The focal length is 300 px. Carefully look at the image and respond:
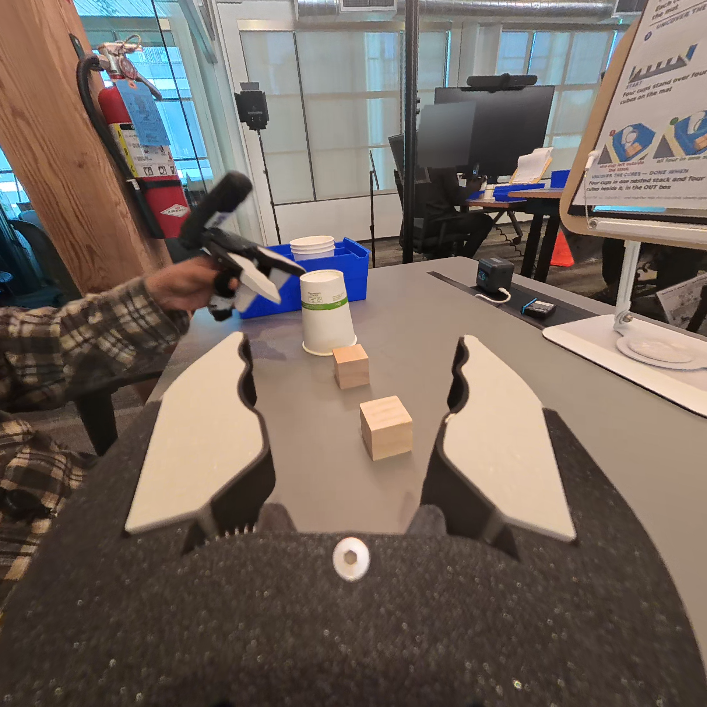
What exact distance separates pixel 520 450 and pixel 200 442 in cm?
7.9

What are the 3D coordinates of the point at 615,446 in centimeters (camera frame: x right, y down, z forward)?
(23.8, 8.4, 26.9)

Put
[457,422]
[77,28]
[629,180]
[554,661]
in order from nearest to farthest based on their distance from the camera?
[554,661] → [457,422] → [629,180] → [77,28]

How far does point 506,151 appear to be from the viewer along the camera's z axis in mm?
4042

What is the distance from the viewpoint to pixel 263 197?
453.9 cm

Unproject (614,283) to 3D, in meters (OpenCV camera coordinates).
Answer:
(1.930, -0.516, 2.195)

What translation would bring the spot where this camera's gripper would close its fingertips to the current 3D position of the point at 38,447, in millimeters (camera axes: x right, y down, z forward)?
(-369, 119, 205)

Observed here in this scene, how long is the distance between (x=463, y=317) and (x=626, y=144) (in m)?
0.286

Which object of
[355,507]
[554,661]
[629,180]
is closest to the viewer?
[554,661]

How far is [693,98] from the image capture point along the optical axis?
0.291m

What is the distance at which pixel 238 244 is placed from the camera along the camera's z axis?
41.1cm

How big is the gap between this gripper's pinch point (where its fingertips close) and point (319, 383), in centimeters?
25.5

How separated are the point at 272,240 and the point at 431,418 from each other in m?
5.054

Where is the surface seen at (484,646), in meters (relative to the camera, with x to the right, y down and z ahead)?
(0.018, 0.040, 0.040)

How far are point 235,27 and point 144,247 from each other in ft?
16.164

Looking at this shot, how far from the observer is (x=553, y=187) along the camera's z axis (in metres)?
2.108

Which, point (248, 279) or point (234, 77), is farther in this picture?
point (234, 77)

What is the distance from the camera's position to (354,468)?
269 millimetres

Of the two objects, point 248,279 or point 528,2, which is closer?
point 248,279

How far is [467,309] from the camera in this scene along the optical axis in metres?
0.562

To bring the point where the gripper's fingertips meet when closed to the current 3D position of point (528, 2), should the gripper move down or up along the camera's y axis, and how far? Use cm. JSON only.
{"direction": "up", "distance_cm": 439.7}

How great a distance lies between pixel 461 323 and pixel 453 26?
6.075m

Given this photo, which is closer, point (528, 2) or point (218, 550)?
point (218, 550)

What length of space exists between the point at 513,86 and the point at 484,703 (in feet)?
17.343

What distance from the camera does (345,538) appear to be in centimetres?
5.2

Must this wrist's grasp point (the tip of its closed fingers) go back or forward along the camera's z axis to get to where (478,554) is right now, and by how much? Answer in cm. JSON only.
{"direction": "back", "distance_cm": 9.4}

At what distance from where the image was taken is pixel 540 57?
475.2 centimetres
